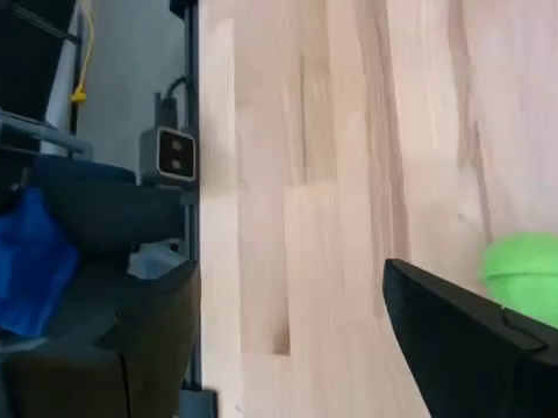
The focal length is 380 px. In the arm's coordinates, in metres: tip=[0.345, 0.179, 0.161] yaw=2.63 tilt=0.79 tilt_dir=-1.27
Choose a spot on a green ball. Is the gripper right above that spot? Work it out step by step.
Green ball: at (541, 280)
Spot straight below the gripper: (423, 272)
Gap right in the picture ≈ 0.061 m
Gap up in the picture ≈ -0.004 m
Picture right, in the arm's axes = (cos(yaw), sin(yaw)) = (cos(2.63), sin(2.63)) = (-0.872, 0.490)
Picture up, in the arm's axes = (-sin(yaw), cos(yaw)) = (-0.490, -0.872)
Move = gap right * picture right + gap up * picture up = 0.061 * (-0.872, 0.490) + (-0.004) * (-0.490, -0.872) = (-0.051, 0.033) m
Goal = tip + move = (0.345, 0.179) + (-0.051, 0.033) = (0.294, 0.212) m
Length of the move = sqrt((-0.051)^2 + 0.033^2) = 0.061 m
Lined up (within 0.02 m)? 0.061 >= 0.02, so no
